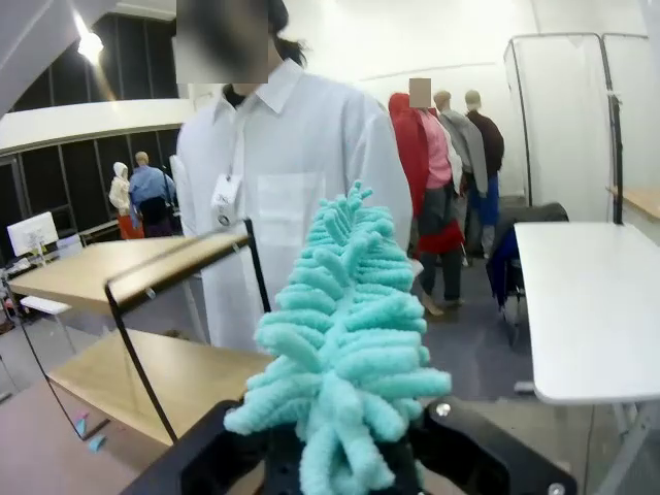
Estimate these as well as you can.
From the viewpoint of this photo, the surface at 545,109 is 118 in away.
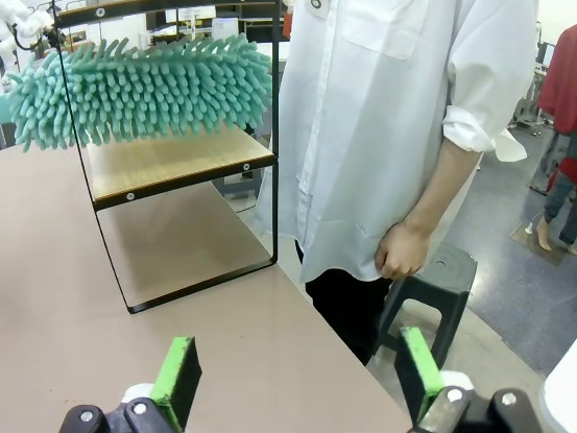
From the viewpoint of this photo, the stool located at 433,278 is 47 in away.
